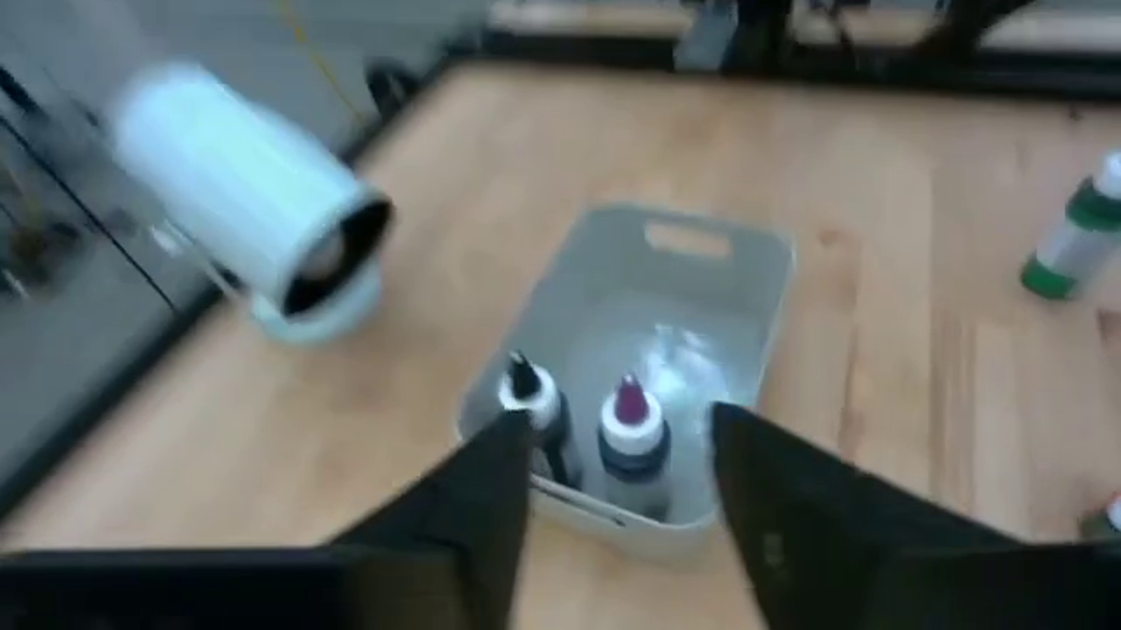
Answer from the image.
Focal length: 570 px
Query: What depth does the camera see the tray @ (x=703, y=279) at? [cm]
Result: About 39.5 cm.
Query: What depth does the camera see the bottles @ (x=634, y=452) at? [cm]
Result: About 25.1 cm.
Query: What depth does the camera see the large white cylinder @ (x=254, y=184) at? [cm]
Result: About 34.5 cm.
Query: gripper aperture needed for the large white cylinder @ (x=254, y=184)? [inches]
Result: My estimate is 4.0 in.
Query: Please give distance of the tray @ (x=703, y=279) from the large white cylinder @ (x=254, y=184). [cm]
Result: They're about 29.5 cm apart.
